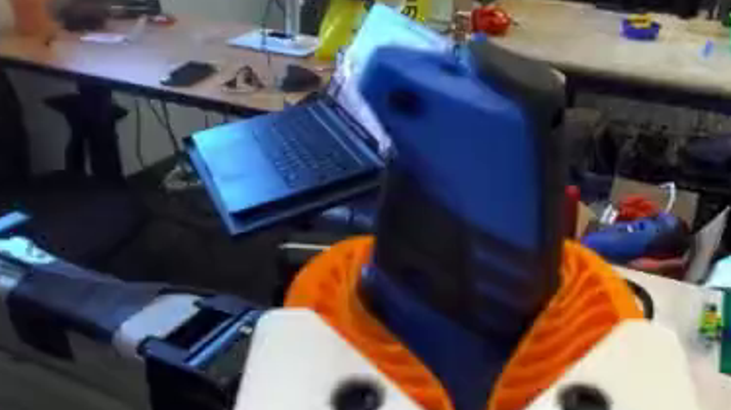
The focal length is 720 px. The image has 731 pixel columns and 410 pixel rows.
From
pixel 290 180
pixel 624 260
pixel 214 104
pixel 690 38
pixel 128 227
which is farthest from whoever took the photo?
pixel 690 38

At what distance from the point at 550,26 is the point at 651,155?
763 millimetres

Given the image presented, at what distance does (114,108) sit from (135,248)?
671 mm

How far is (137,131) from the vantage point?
3014 mm

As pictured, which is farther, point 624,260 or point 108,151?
point 108,151

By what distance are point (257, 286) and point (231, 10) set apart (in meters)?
1.371

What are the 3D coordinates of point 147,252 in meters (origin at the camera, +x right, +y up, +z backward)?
(-0.763, -0.169, -2.644)

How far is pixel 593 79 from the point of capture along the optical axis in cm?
206.8

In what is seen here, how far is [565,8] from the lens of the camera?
2.721 metres

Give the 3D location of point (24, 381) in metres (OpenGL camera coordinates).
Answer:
(-0.222, -0.116, -0.501)

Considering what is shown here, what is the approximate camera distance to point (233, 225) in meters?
1.012

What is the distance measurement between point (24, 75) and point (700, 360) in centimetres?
208.9

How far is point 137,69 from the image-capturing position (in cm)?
191.4

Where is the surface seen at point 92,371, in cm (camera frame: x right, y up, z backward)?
(-16.4, -10.2, -45.8)

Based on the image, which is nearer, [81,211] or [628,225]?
[628,225]

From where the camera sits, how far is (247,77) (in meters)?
1.852

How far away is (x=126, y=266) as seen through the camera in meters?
2.568

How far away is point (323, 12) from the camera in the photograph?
2149mm

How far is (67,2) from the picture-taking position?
2.270 meters

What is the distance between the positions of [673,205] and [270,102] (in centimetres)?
94.0

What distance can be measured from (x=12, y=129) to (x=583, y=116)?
205.1cm

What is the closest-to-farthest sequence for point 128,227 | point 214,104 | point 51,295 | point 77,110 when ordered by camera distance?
point 51,295 → point 214,104 → point 128,227 → point 77,110

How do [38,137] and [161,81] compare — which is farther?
[38,137]
